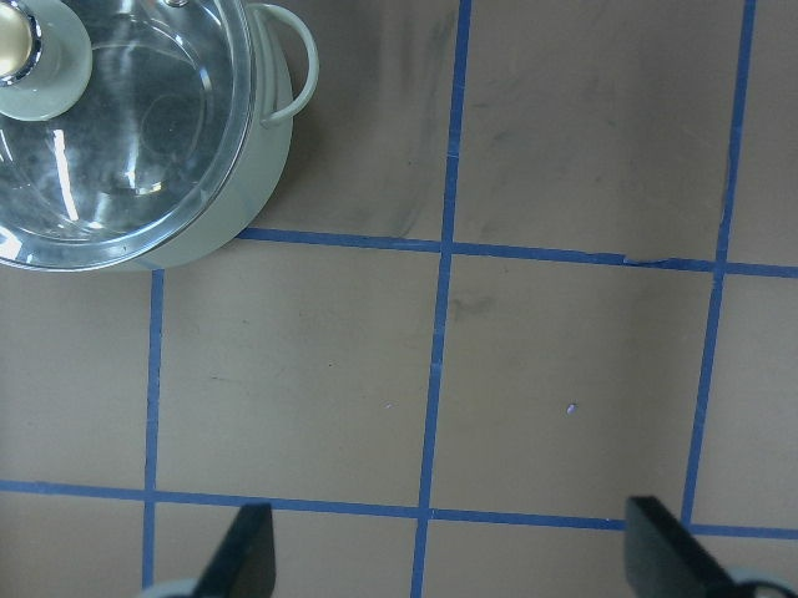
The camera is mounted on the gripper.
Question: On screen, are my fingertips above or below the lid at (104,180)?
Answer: below

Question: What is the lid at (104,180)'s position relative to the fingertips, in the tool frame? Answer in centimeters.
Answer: left by 20.8; up by 11.6; forward by 22.9

